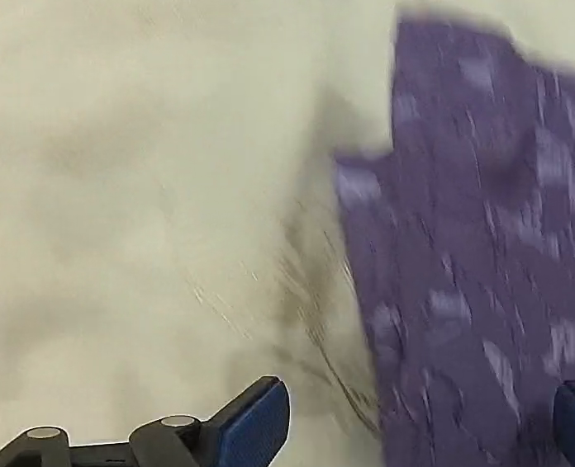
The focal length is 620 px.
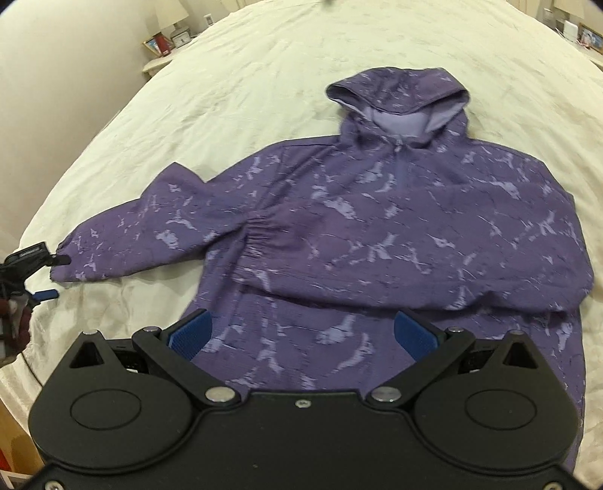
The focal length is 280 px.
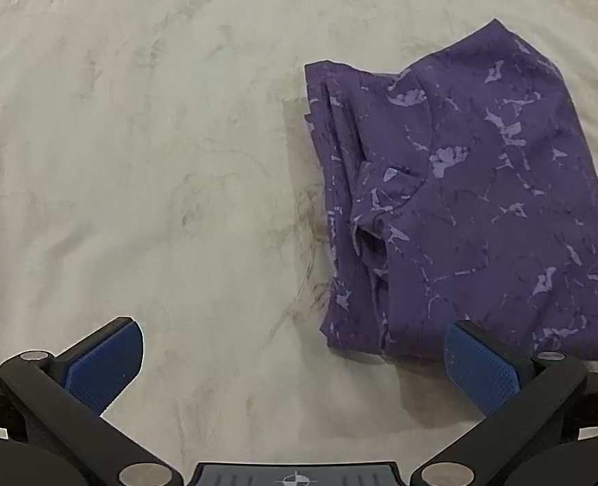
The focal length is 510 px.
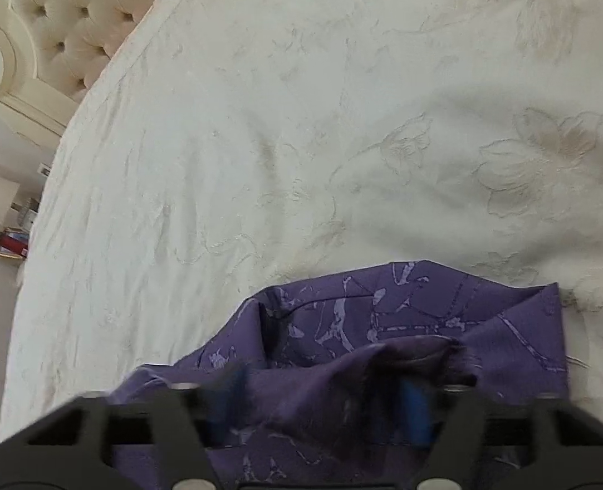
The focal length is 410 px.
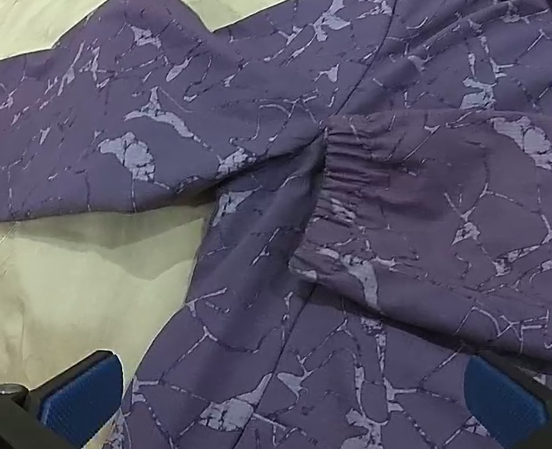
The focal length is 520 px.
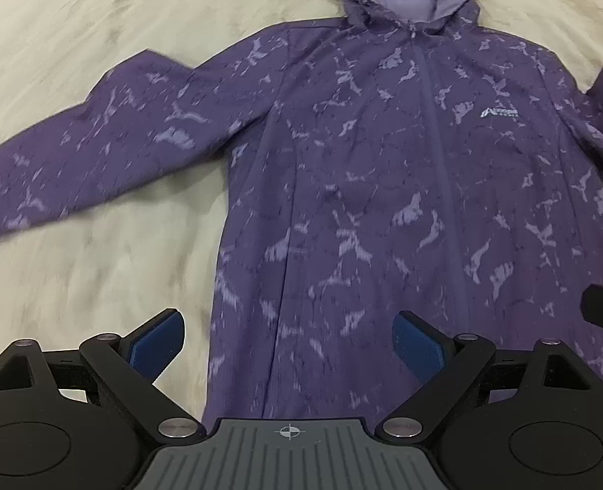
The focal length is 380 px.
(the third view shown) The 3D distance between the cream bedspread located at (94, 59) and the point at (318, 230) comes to 0.27 metres.
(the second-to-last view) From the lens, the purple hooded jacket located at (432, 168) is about 0.26 metres away.
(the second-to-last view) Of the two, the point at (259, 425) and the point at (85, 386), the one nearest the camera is the point at (85, 386).
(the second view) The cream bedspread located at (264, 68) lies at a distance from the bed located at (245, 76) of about 0.05 metres.
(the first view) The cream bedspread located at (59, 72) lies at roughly 0.20 metres from the camera.
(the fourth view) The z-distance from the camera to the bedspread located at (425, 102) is 0.23 metres.
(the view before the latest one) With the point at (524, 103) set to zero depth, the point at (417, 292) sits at -0.04 metres.
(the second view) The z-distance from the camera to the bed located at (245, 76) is 0.58 metres.
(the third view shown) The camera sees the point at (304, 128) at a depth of 0.41 metres.
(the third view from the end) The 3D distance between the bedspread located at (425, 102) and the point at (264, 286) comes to 0.16 metres.
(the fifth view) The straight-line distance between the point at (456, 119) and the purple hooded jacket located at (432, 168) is 0.03 metres.
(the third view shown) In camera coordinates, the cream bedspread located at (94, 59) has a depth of 0.43 metres.
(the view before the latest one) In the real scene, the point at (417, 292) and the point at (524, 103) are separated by 0.13 metres, point to point.
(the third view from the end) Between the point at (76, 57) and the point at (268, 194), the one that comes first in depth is the point at (268, 194).
